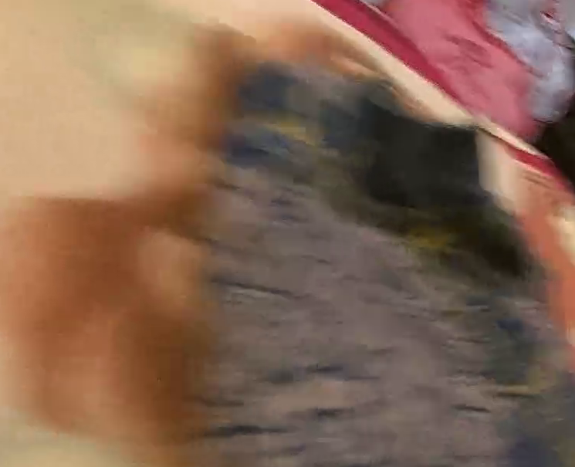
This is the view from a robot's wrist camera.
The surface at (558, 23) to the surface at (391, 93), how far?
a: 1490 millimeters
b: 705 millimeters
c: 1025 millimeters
c

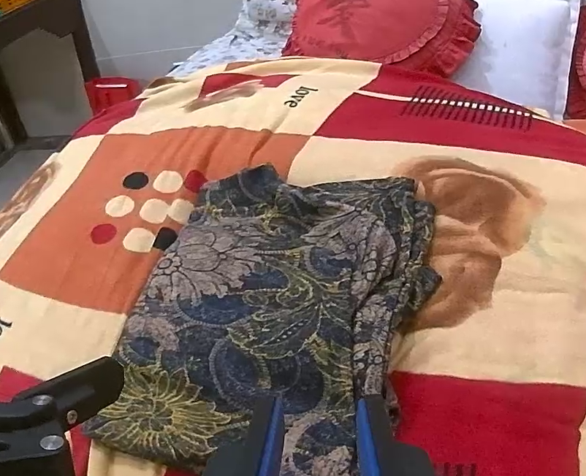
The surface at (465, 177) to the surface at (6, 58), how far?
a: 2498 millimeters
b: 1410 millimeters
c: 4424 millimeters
a

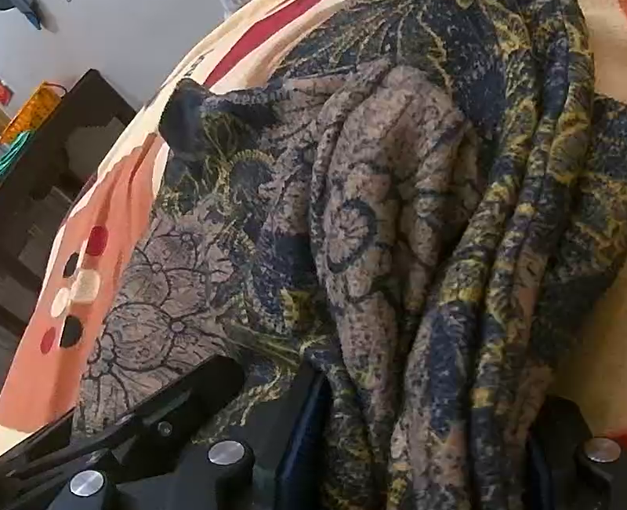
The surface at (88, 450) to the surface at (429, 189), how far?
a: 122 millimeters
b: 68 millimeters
a

